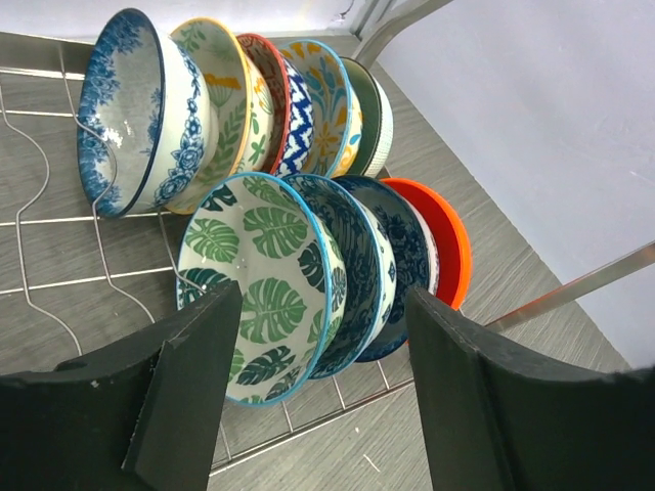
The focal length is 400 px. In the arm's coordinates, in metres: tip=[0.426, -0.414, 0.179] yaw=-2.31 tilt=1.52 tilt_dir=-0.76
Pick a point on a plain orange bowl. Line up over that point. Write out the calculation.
Plain orange bowl: at (444, 222)
Going straight down, the gripper lands at: (242, 372)
Error right in the picture ≈ 0.089 m
Error up in the picture ≈ 0.080 m
Picture right, in the arm's axes = (cos(yaw), sin(yaw)) = (cos(-2.31), sin(-2.31)) = (-0.674, -0.739)
Picture up, in the arm's axes = (-sin(yaw), cos(yaw)) = (0.739, -0.674)
Move = error right · picture right + error up · picture up = 0.089 · (-0.674, -0.739) + 0.080 · (0.739, -0.674) = (-0.001, -0.120) m
New position = tip + move = (0.426, -0.414) + (-0.001, -0.120) = (0.425, -0.534) m
Distance to move = √((-0.001)² + (-0.120)²) = 0.120 m
Lined up already (within 0.02 m)? 0.120 ≥ 0.02, so no
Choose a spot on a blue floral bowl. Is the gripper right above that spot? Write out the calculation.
Blue floral bowl: at (144, 99)
Going straight down, the gripper lands at: (242, 372)
Error right in the picture ≈ -0.098 m
Error up in the picture ≈ 0.165 m
Picture right, in the arm's axes = (cos(yaw), sin(yaw)) = (cos(-2.31), sin(-2.31)) = (-0.674, -0.739)
Picture up, in the arm's axes = (-sin(yaw), cos(yaw)) = (0.739, -0.674)
Move = error right · picture right + error up · picture up = -0.098 · (-0.674, -0.739) + 0.165 · (0.739, -0.674) = (0.188, -0.039) m
New position = tip + move = (0.426, -0.414) + (0.188, -0.039) = (0.614, -0.453) m
Distance to move = √(0.188² + (-0.039)²) = 0.192 m
Lined up (within 0.02 m)? 0.192 ≥ 0.02, so no
